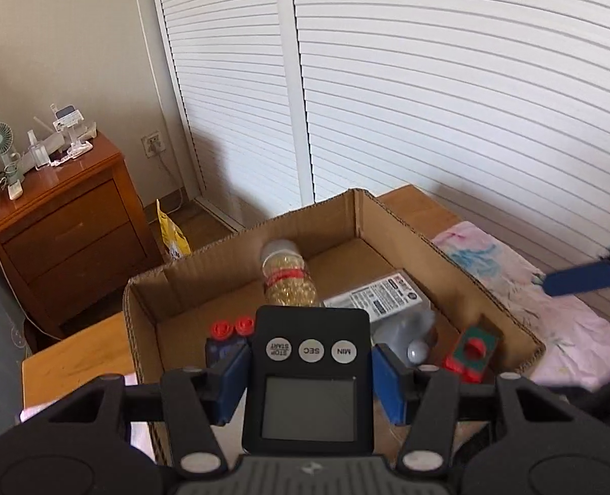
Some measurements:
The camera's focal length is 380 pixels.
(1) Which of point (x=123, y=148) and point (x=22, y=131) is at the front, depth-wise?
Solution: point (x=22, y=131)
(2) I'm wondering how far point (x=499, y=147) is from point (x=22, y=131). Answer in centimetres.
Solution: 133.7
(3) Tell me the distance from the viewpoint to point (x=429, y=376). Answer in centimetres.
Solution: 9.9
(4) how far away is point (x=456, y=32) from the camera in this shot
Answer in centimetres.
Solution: 40.6
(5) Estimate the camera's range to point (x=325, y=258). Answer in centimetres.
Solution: 39.6
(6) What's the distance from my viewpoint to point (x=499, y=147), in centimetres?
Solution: 45.3
